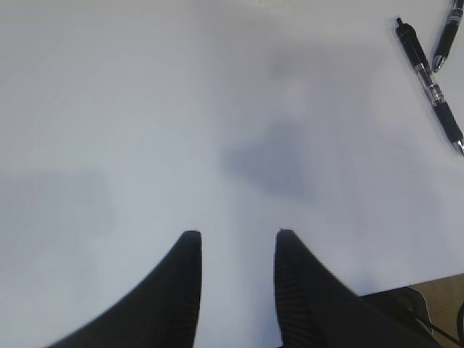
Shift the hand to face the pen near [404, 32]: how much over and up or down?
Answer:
0.164m to the right and 0.065m up
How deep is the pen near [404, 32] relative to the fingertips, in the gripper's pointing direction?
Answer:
0.272m
